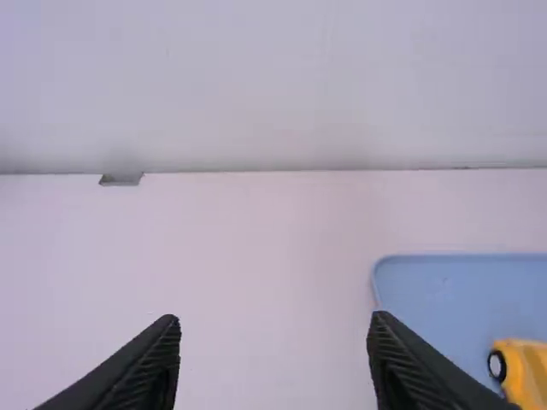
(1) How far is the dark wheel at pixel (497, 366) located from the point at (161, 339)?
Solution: 36.9 centimeters.
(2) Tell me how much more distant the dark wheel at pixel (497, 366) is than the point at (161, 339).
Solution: 24.7 centimeters.
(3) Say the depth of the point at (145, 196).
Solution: 51.7 centimeters.
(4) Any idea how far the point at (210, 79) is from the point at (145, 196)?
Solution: 20.1 centimeters.
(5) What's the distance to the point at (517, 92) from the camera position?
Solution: 48.4 centimeters.
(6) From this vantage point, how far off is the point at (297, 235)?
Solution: 45.8 centimeters.
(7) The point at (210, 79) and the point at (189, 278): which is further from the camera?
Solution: The point at (210, 79).
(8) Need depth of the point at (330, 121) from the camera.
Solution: 51.6 centimeters.
